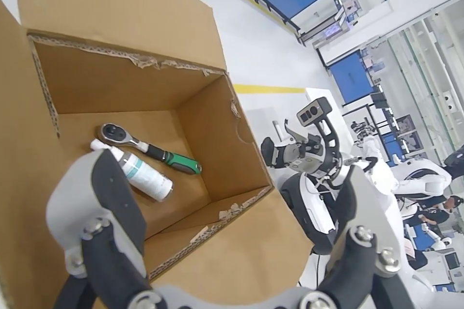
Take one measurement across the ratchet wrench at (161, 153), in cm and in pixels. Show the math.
Actual size ~ 20.4 cm
Edge pixels: (97, 129), (201, 168)
Size in the image = sqrt((201 - 97)**2 + (168 - 129)**2) = 111 px
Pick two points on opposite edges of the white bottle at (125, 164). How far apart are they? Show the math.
Actual size ~ 14.0 cm
Edge pixels: (92, 141), (168, 195)
Size in the image = sqrt((168 - 92)**2 + (195 - 141)**2) = 93 px
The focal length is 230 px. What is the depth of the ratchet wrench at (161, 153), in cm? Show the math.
Distance = focal length * actual size / size in the image = 230 * 20.4 / 111 = 42.3 cm
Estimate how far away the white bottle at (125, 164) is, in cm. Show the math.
Distance = focal length * actual size / size in the image = 230 * 14.0 / 93 = 34.6 cm
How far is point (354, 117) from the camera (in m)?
2.774
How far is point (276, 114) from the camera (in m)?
2.749
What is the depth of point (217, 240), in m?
0.258
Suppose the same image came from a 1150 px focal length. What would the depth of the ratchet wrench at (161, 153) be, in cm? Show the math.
Distance = focal length * actual size / size in the image = 1150 * 20.4 / 111 = 211.4 cm
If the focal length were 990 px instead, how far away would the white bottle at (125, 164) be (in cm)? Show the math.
Distance = focal length * actual size / size in the image = 990 * 14.0 / 93 = 149.0 cm
